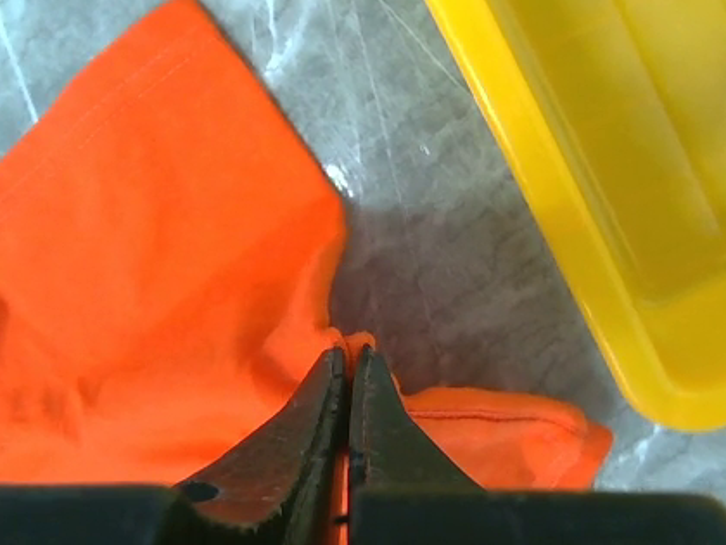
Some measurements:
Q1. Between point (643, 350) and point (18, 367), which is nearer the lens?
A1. point (643, 350)

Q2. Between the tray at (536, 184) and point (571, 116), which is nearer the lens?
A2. tray at (536, 184)

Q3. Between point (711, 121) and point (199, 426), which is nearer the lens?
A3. point (711, 121)

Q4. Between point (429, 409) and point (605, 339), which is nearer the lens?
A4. point (605, 339)

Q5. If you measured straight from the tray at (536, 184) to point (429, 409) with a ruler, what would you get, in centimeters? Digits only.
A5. 9.8

